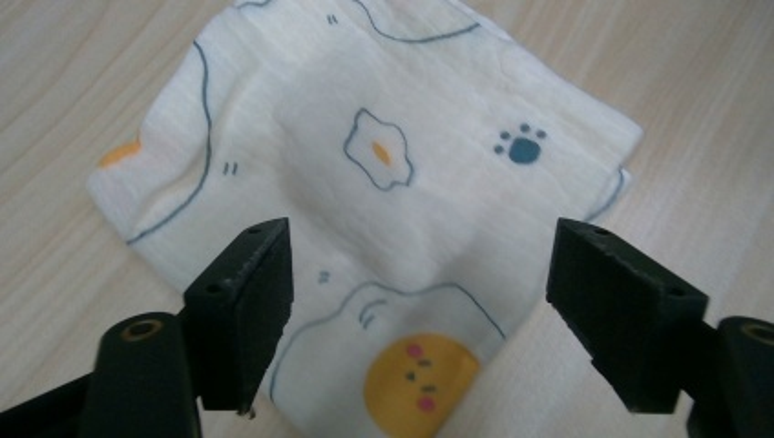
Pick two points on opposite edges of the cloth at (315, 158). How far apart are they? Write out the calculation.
Real size ≈ 16.6 cm
Opposite edges: (184, 56), (523, 320)
Size in the image = √((523 - 184)² + (320 - 56)²) = 430 px
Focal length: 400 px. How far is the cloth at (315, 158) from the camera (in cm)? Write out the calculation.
Depth = focal length × real size / size in the image = 400 × 16.6 / 430 = 15.4 cm
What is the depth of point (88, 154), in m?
0.154
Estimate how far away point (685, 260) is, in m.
0.140
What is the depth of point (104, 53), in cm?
16.5
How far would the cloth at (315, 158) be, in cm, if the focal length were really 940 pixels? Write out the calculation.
Depth = focal length × real size / size in the image = 940 × 16.6 / 430 = 36.3 cm
